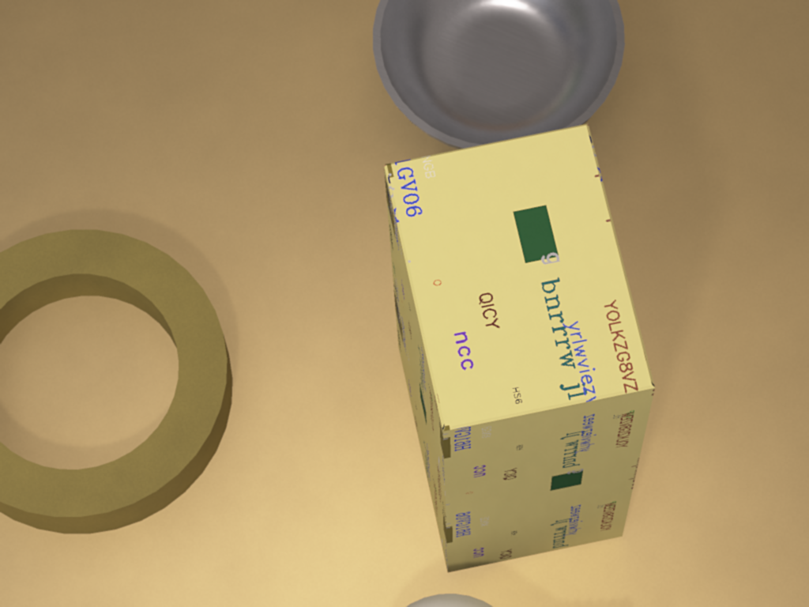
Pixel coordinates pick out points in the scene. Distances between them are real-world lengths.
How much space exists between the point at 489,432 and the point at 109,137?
0.280 metres

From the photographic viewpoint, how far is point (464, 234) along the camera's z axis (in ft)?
2.612

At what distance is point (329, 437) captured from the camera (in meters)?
0.961

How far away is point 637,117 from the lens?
1.002 metres

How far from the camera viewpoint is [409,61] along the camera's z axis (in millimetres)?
1002

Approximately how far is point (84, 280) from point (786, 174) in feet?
0.892

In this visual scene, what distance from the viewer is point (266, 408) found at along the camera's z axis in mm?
965

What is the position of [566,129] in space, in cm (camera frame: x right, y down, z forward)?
(5.1, -5.5, 80.7)

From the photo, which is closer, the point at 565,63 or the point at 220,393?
the point at 220,393

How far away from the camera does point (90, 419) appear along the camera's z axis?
38.01 inches

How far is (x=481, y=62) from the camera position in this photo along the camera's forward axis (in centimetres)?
100.7

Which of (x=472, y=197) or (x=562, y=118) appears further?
(x=562, y=118)

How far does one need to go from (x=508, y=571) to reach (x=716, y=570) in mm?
76

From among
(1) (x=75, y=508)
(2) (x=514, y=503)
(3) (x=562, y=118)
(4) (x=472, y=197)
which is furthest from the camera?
(3) (x=562, y=118)

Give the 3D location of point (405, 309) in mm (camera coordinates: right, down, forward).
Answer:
(0, 2, 855)

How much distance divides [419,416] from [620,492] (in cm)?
7.7

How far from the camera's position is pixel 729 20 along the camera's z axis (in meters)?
1.015
